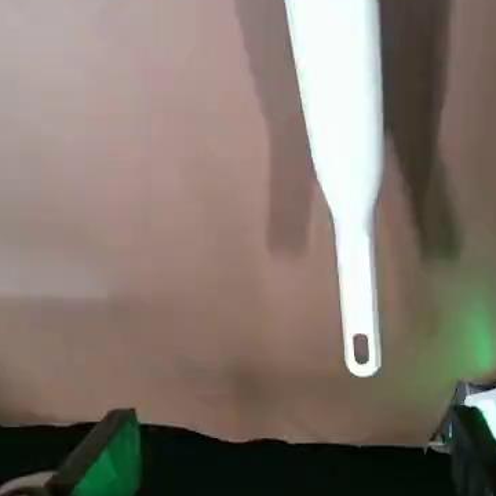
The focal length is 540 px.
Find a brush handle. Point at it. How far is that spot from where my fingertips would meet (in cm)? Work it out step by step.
Where the fingertips would meet: pixel (300, 412), depth ~ 15.6 cm
Brush handle: pixel (357, 267), depth ~ 32.0 cm
Ahead = object depth - fingertip depth = 32.0 - 15.6 = 16.4 cm
Right of the fingertips ~ 2.5 cm
Down from the fingertips ~ -2.9 cm
Straight-line distance = sqrt(ahead**2 + right**2 + down**2) = sqrt(16.4**2 + 2.5**2 + (-2.9)**2) = 16.8 cm
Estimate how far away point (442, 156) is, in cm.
34.4
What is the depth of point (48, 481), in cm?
10.7
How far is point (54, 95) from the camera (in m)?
0.327
